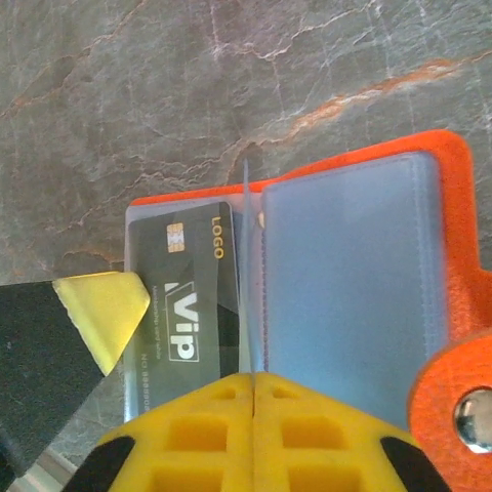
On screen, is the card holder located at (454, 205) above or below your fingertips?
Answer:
above
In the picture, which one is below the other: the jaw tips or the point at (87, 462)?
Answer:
the point at (87, 462)
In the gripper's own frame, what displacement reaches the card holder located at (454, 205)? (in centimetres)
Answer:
right 5.2, up 3.5 and forward 3.1
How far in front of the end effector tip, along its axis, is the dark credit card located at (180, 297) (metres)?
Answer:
0.059
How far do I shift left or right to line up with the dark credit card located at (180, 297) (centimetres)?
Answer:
left 2.9
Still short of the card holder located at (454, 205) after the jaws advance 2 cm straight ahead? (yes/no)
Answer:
yes
